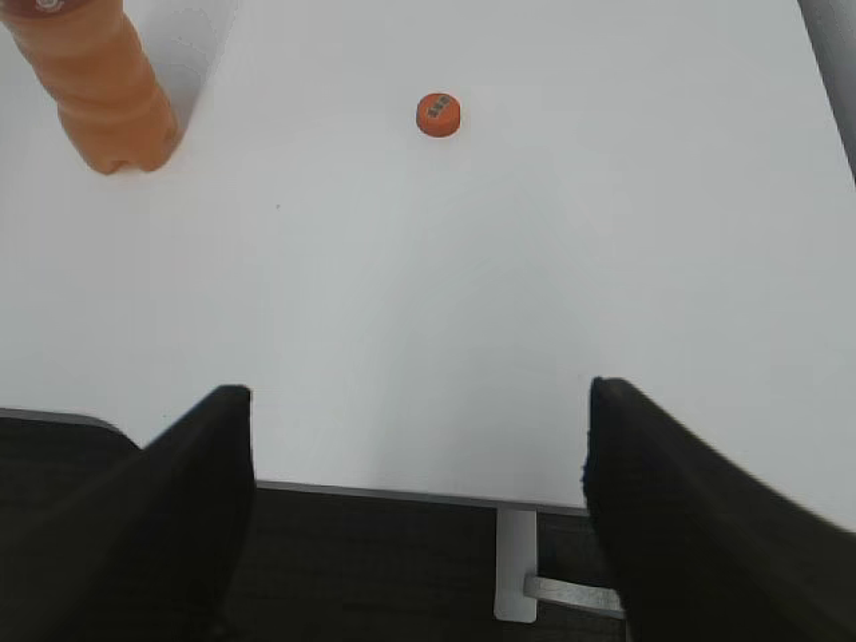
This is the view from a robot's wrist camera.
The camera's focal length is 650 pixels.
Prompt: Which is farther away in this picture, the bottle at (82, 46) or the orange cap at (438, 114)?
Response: The orange cap.

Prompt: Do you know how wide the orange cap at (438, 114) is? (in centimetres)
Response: 2.8 centimetres.

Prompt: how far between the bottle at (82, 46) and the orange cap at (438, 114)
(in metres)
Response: 0.204 metres.

